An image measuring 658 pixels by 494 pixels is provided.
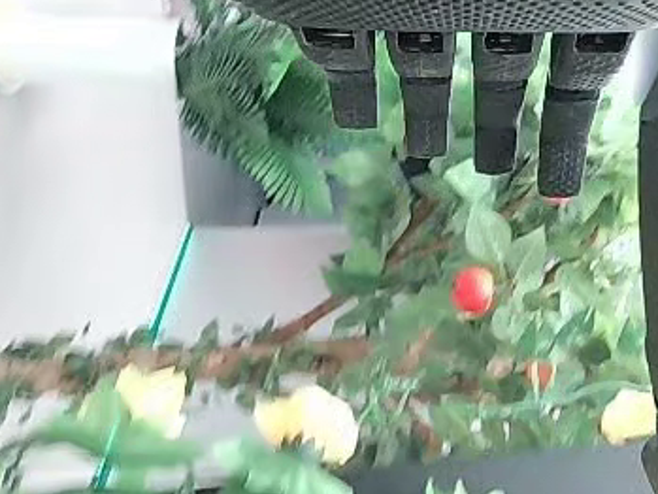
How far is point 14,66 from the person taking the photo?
65.16 inches

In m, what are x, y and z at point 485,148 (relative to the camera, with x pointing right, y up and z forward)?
(0.050, 0.032, 0.175)

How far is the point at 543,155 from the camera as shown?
163 millimetres

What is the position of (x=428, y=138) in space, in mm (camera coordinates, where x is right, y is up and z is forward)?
(34, 37, 190)

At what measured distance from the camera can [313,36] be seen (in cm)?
12.2

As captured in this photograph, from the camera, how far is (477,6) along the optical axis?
0.241ft

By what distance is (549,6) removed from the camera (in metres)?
0.072

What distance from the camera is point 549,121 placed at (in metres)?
0.151

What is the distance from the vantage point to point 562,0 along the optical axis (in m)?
0.070

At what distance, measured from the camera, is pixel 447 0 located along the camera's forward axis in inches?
3.08

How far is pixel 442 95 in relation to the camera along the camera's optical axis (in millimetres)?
171
